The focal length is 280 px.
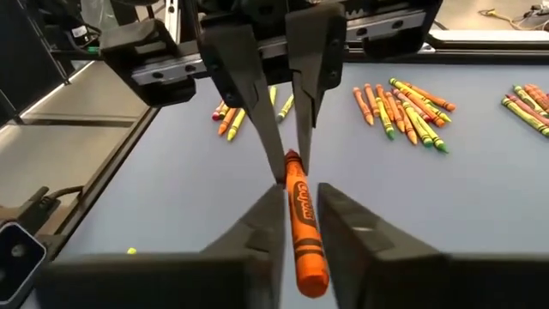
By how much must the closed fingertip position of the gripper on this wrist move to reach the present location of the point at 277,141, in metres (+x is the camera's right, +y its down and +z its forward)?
(-0.009, -0.024, 0.021)

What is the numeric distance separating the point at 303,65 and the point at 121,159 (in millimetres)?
269

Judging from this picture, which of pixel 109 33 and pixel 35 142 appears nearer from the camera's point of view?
pixel 109 33

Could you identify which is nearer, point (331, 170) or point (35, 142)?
point (331, 170)

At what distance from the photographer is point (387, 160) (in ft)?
1.023

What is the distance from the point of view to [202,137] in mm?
351

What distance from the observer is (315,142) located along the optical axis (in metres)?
0.337

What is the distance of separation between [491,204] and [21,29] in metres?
2.591

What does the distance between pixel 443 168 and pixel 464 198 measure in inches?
1.63

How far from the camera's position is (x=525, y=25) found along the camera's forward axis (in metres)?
2.978

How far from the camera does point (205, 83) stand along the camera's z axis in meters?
0.460

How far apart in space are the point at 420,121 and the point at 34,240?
0.408 m

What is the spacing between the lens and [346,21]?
0.134m

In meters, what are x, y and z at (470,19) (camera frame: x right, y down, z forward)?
(2.301, -1.553, 3.223)

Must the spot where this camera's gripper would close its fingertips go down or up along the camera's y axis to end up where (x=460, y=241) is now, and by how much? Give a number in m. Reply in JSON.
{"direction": "down", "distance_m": 0.057}

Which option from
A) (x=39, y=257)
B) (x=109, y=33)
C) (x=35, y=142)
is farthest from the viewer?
(x=35, y=142)

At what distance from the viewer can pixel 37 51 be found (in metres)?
1.950

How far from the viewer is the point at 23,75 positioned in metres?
1.856

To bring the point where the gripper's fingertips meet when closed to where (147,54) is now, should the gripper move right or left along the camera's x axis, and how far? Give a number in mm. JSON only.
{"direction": "left", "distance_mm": 82}

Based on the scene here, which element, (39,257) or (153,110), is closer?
(39,257)

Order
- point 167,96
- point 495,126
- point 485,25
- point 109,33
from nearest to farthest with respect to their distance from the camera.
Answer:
point 109,33 → point 167,96 → point 495,126 → point 485,25

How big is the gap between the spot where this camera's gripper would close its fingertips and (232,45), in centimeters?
8.0

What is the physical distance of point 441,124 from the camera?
0.354 metres

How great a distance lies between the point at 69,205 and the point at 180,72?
204 mm

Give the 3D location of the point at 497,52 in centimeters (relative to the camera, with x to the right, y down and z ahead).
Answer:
(40.3, -18.0, 49.8)

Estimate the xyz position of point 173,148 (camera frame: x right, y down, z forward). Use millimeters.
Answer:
(-120, -6, 336)

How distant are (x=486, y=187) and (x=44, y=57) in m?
2.653
